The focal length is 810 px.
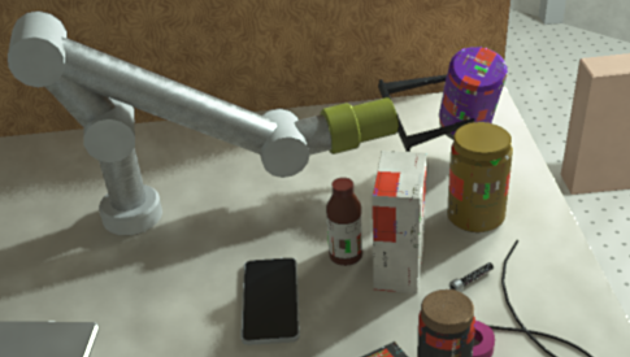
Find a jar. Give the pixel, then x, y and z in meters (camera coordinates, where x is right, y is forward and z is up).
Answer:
(472, 87), at (0.227, 1.196, 0.131)

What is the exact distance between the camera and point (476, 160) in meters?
1.118

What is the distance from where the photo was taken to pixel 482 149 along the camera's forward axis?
111.4cm

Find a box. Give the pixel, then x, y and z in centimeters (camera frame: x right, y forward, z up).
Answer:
[399,221], at (10.7, 103.0, -5.4)

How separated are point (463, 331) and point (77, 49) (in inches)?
24.29

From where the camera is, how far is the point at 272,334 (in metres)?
1.044

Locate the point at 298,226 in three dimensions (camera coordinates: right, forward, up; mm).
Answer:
(-26, 1230, -73)

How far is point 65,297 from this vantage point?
3.716 feet

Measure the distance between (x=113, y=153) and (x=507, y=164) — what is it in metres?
0.551

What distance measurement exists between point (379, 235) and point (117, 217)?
418 mm

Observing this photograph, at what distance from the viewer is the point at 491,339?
3.287ft

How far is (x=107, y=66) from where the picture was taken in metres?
1.094

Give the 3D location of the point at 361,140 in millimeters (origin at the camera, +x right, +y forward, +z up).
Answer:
(70, 1230, 56)

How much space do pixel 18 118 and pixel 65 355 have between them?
2.131 ft

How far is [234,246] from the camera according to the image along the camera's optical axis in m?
1.202

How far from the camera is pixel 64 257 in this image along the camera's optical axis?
120.3 centimetres
